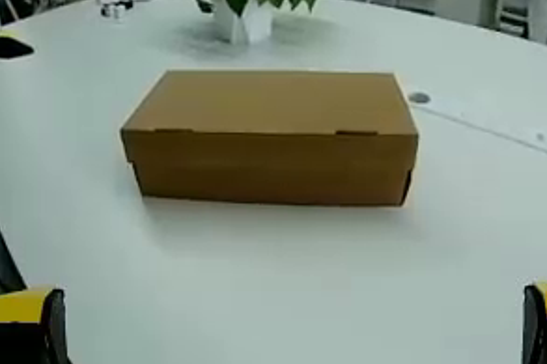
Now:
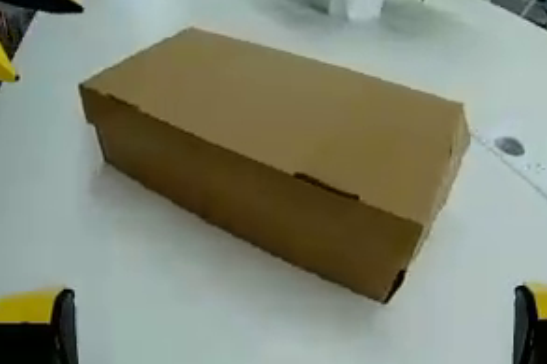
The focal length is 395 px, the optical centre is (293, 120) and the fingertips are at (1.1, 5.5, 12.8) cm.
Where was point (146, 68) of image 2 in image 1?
[165, 103]
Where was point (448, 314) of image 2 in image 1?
[439, 200]
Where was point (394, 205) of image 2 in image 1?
[398, 132]
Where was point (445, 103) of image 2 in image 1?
[380, 75]
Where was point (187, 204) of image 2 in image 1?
[228, 197]
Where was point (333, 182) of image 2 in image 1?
[356, 128]
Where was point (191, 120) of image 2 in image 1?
[242, 126]
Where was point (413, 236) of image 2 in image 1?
[414, 145]
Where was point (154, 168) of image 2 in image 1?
[204, 178]
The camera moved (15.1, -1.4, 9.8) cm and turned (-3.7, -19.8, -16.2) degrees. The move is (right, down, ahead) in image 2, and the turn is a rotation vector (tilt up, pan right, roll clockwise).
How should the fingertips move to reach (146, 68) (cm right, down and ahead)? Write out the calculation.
In image 1: (165, 103)
Lens distortion: small
Without the rotation = (165, 103) rotated by (3.7, 19.8, 16.2) degrees = (317, 64)
Shift in x = 317 - 146 = 171 px
Pixels from centre = 317 - 293 = 24 px
Depth = (focal length · move right - pixels from centre · move ahead) / shift = (395 · 15.1 - 24 · 9.8) / 171 = (5964.5 - 235.2) / 171 = 5729.3 / 171 = 33.5 cm
Right of the camera ≈ -13.2 cm
Down from the camera ≈ -4.7 cm
Offset = (right, down, depth) - fingertips = (-13.2, -4.7, 33.5) - (1.1, 5.5, 12.8) = (-14.3, -10.2, 20.7) cm
Between the fingers? no
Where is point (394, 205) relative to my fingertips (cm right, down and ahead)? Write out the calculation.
In image 1: (398, 132)
Lens distortion: small
Without the rotation = (398, 132) rotated by (3.7, 19.8, 16.2) degrees = (558, 162)
Shift in x = 558 - 394 = 164 px
Pixels from centre = 558 - 293 = 265 px
Depth = (focal length · move right - pixels from centre · move ahead) / shift = (395 · 15.1 - 265 · 9.8) / 164 = (5964.5 - 2597) / 164 = 3367.5 / 164 = 20.5 cm
Right of the camera ≈ 5.5 cm
Down from the camera ≈ 4.7 cm
Offset = (right, down, depth) - fingertips = (5.5, 4.7, 20.5) - (1.1, 5.5, 12.8) = (4.4, -0.8, 7.7) cm
Between the fingers? no
